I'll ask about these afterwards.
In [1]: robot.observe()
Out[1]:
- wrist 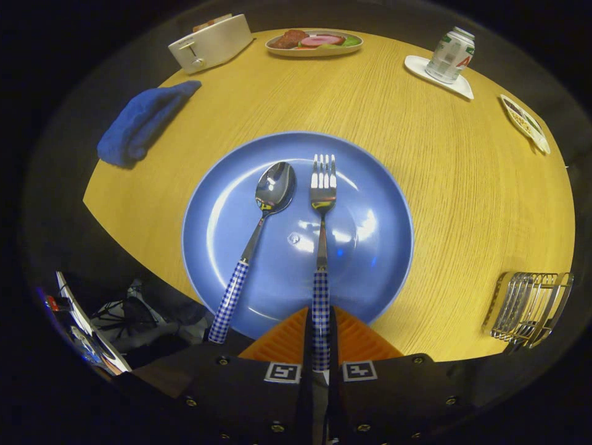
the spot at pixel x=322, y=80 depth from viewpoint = 218 mm.
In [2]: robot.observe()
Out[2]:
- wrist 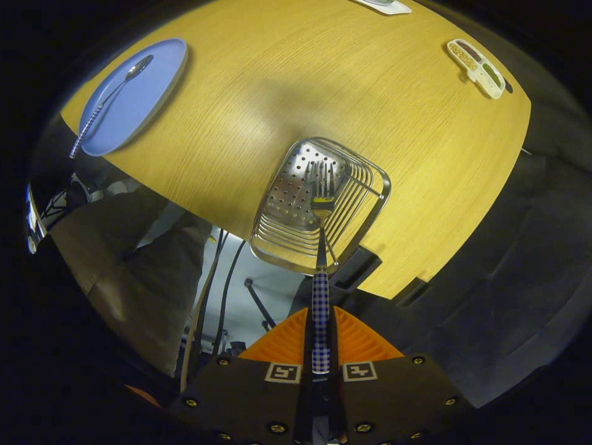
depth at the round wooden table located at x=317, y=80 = 169 mm.
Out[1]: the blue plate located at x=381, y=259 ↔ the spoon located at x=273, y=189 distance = 120 mm.
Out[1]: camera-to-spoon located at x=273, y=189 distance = 175 mm.
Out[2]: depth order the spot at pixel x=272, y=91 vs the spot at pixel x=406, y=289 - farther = The spot at pixel x=406, y=289.
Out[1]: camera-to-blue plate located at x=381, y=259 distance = 158 mm.
